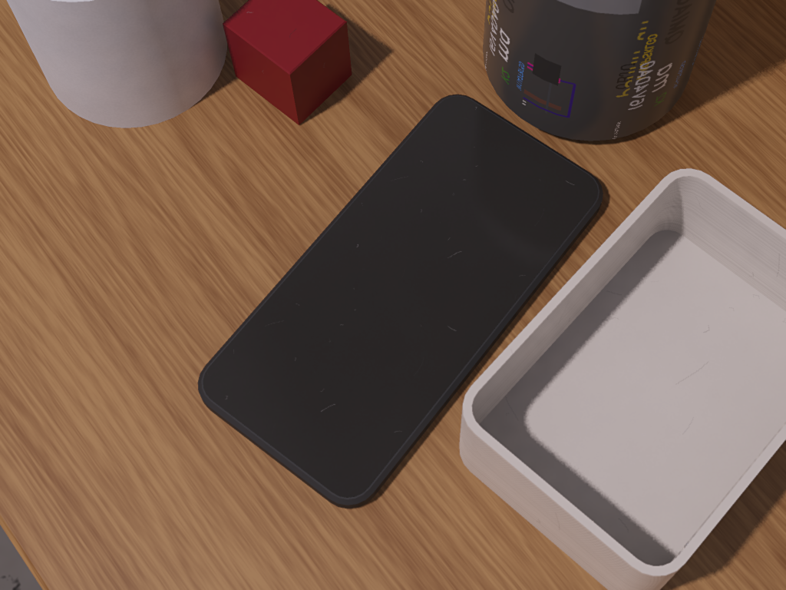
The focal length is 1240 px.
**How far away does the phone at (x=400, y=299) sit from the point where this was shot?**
The camera is 42.1 cm from the phone at (x=400, y=299).

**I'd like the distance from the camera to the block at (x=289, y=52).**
43.1 cm.

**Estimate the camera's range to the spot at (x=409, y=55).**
I'd say 47.0 cm.

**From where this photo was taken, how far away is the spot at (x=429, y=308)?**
Estimated at 41.9 cm.

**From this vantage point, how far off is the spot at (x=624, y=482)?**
Depth: 39.9 cm.

